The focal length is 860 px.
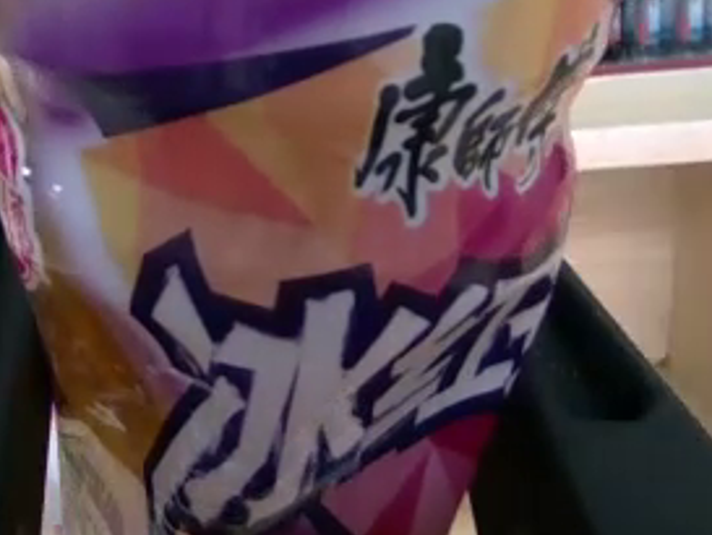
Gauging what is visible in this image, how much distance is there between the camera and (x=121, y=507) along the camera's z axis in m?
0.091

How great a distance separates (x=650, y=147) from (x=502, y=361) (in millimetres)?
361

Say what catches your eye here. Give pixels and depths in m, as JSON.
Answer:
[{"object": "bottle", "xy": [316, 123], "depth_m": 0.063}]

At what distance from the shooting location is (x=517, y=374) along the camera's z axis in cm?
9.4

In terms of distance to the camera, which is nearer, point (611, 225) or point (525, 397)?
point (525, 397)

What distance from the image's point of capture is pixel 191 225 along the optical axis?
0.067 metres

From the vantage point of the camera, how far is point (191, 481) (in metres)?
0.084

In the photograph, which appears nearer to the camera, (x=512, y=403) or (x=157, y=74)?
(x=157, y=74)

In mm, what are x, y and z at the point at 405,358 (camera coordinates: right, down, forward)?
(4, 8, 78)

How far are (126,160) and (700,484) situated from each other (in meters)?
0.058

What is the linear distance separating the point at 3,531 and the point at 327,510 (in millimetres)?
31

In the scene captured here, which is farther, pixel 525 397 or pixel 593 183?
pixel 593 183

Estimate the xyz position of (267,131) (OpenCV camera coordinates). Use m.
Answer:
(-0.007, -0.010, 0.063)

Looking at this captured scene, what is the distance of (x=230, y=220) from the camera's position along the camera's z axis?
66mm

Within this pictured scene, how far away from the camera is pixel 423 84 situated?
0.064 metres

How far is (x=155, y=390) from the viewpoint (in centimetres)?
7.8

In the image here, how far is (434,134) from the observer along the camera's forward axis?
2.62 inches
